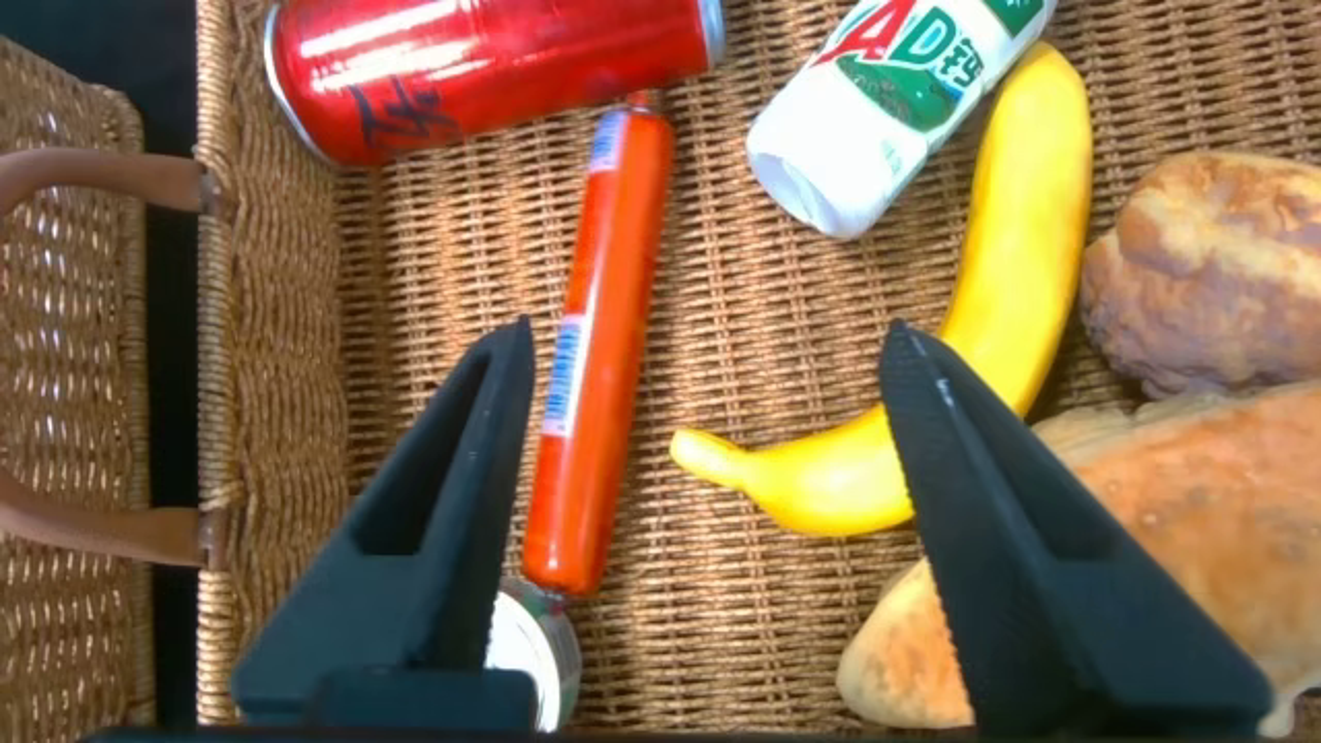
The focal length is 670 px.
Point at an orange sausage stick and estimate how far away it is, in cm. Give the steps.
Pixel: (595, 353)
Edge pixels: (557, 592), (643, 100)
Span in the image = √((643 - 557)² + (592 - 100)²) = 499 px
Actual span ≈ 17.2 cm
Depth = focal length × actual span / span in the image = 670 × 17.2 / 499 = 23.1 cm
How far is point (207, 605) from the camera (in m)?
0.187
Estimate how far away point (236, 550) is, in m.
0.194
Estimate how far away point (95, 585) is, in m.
0.239
